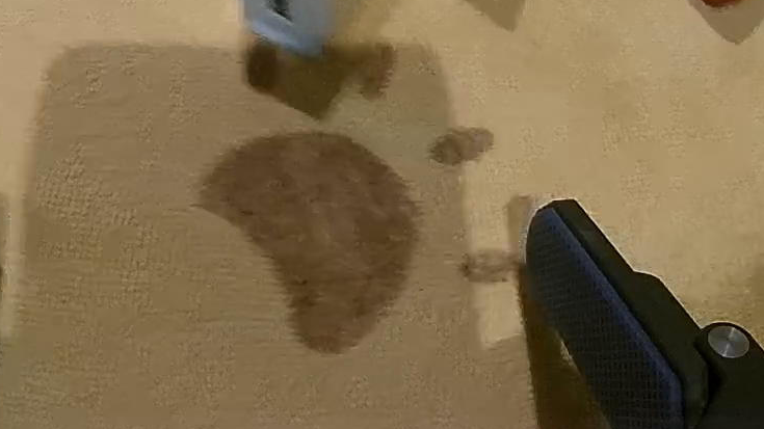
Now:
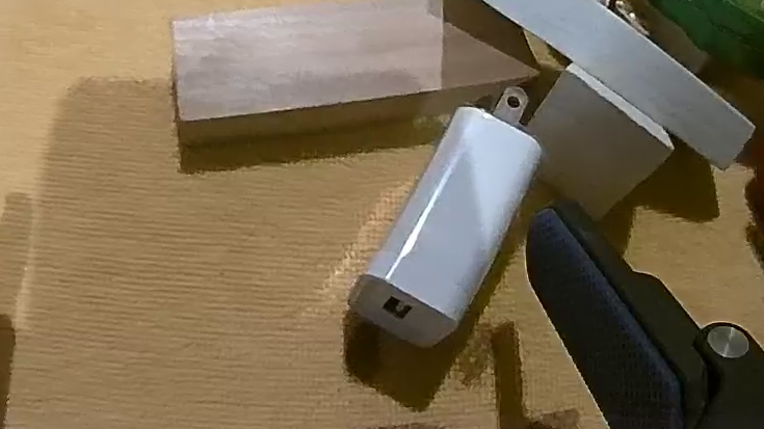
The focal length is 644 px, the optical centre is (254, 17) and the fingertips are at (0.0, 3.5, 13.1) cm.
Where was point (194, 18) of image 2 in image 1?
out of view
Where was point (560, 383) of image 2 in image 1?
[466, 103]
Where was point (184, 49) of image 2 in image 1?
out of view
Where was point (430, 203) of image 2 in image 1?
out of view
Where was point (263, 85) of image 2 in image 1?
out of view
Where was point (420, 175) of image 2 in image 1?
out of view
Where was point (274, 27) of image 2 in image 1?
out of view
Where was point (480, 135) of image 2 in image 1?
out of view
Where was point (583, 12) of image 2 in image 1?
out of view
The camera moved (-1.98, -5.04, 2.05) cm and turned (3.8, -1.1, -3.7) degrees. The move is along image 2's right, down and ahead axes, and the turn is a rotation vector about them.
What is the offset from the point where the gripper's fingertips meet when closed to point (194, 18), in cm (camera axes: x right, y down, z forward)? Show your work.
Match in image 1: out of view, so can't triangulate
Estimated depth: about 15.9 cm
Right of the camera = (x - centre x) * depth / focal length = (194 - 254) * 15.9 / 644 = -1.5 cm
Down from the camera = (y - centre y) * depth / focal length = (18 - 17) * 15.9 / 644 = 0.0 cm
From the fingertips = (right, down, depth) - fingertips = (-1.5, 0.0, 15.9) - (0.0, 3.5, 13.1) = (-1.5, -3.5, 2.8) cm
Would the fingertips close on that exact spot? no
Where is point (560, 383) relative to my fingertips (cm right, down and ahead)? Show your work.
Match in image 1: (466, 103)
Lens distortion: too large to triangulate
Estimated depth: about 11.4 cm
Right of the camera: about 6.8 cm
Down from the camera: about 8.1 cm
From the fingertips = (right, down, depth) - fingertips = (6.8, 8.1, 11.4) - (0.0, 3.5, 13.1) = (6.8, 4.6, -1.7) cm
Would the fingertips close on that exact spot? no
